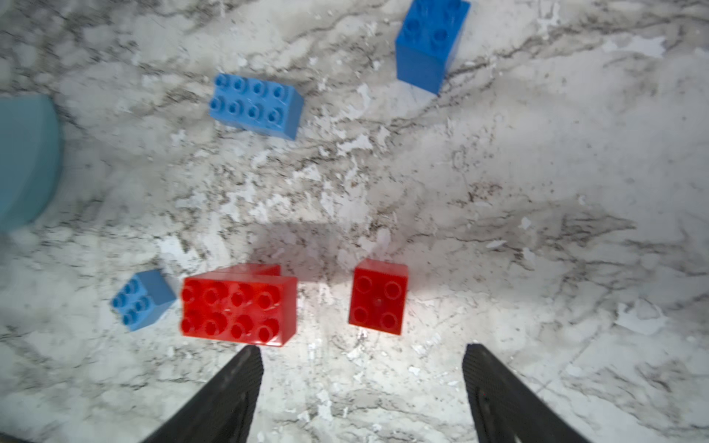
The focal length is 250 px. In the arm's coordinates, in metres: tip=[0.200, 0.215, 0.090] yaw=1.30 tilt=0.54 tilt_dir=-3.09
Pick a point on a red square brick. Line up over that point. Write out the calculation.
Red square brick: pixel (378, 295)
Where the gripper would land: (373, 321)
Error right in the image ≈ 0.004 m
Error up in the image ≈ 0.013 m
Image right, in the arm's axes = (cos(yaw), sin(yaw)) = (cos(1.30), sin(1.30)) = (0.267, 0.964)
Image up, in the arm's axes = (-sin(yaw), cos(yaw)) = (-0.964, 0.267)
Move = error right × image right + error up × image up = 0.004 × (0.267, 0.964) + 0.013 × (-0.964, 0.267) = (-0.011, 0.007) m
Target = tip + move = (0.200, 0.215) + (-0.011, 0.007) = (0.189, 0.222) m
Length of the move = √((-0.011)² + 0.007²) = 0.013 m
Lined up to begin with (within 0.02 m)? 0.013 < 0.02, so yes
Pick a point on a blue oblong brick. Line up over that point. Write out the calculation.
Blue oblong brick: pixel (255, 105)
Where the gripper would land: (373, 321)
Error right in the image ≈ -0.085 m
Error up in the image ≈ 0.129 m
Image right, in the arm's axes = (cos(yaw), sin(yaw)) = (cos(1.30), sin(1.30)) = (0.267, 0.964)
Image up, in the arm's axes = (-sin(yaw), cos(yaw)) = (-0.964, 0.267)
Move = error right × image right + error up × image up = -0.085 × (0.267, 0.964) + 0.129 × (-0.964, 0.267) = (-0.147, -0.047) m
Target = tip + move = (0.200, 0.215) + (-0.147, -0.047) = (0.053, 0.168) m
Length of the move = √((-0.147)² + (-0.047)²) = 0.154 m
Lined up to begin with (within 0.02 m)? 0.154 ≥ 0.02, so no
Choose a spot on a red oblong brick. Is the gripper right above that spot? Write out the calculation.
Red oblong brick: pixel (237, 309)
Where the gripper would land: (373, 321)
Error right in the image ≈ -0.072 m
Error up in the image ≈ 0.007 m
Image right, in the arm's axes = (cos(yaw), sin(yaw)) = (cos(1.30), sin(1.30)) = (0.267, 0.964)
Image up, in the arm's axes = (-sin(yaw), cos(yaw)) = (-0.964, 0.267)
Move = error right × image right + error up × image up = -0.072 × (0.267, 0.964) + 0.007 × (-0.964, 0.267) = (-0.026, -0.068) m
Target = tip + move = (0.200, 0.215) + (-0.026, -0.068) = (0.174, 0.147) m
Length of the move = √((-0.026)² + (-0.068)²) = 0.073 m
Lined up (within 0.02 m)? 0.073 ≥ 0.02, so no
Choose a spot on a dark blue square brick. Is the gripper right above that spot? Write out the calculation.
Dark blue square brick: pixel (431, 42)
Where the gripper would land: (373, 321)
Error right in the image ≈ 0.033 m
Error up in the image ≈ 0.144 m
Image right, in the arm's axes = (cos(yaw), sin(yaw)) = (cos(1.30), sin(1.30)) = (0.267, 0.964)
Image up, in the arm's axes = (-sin(yaw), cos(yaw)) = (-0.964, 0.267)
Move = error right × image right + error up × image up = 0.033 × (0.267, 0.964) + 0.144 × (-0.964, 0.267) = (-0.130, 0.070) m
Target = tip + move = (0.200, 0.215) + (-0.130, 0.070) = (0.070, 0.285) m
Length of the move = √((-0.130)² + 0.070²) = 0.148 m
Lined up (within 0.02 m)? 0.148 ≥ 0.02, so no
